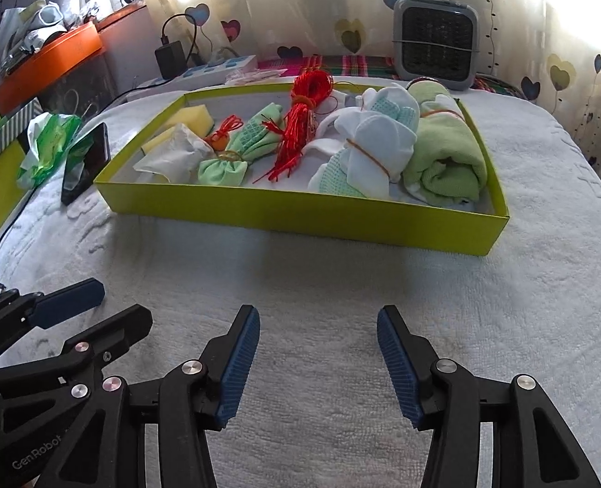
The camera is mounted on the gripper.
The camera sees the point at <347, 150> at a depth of 13.9 centimeters.
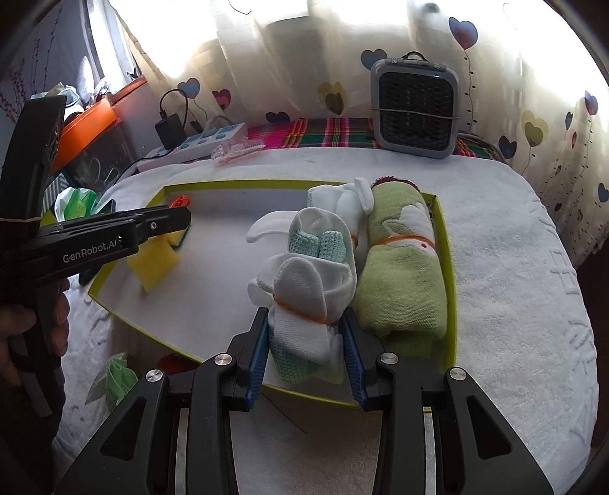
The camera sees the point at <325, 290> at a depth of 9.8 centimeters.
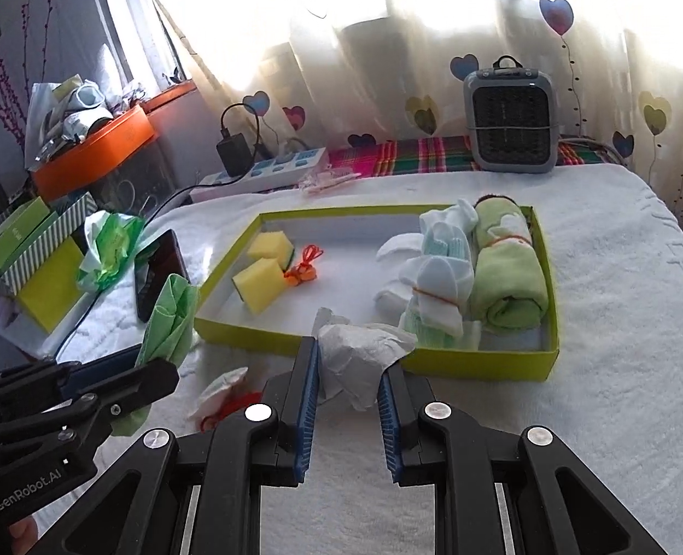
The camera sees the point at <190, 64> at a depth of 46.8 centimeters.
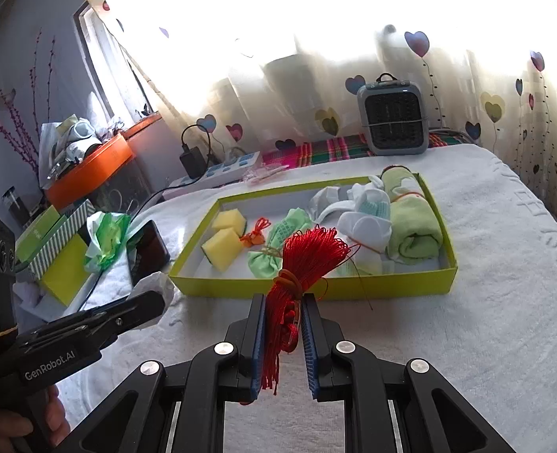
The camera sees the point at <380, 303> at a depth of 18.2 centimeters.
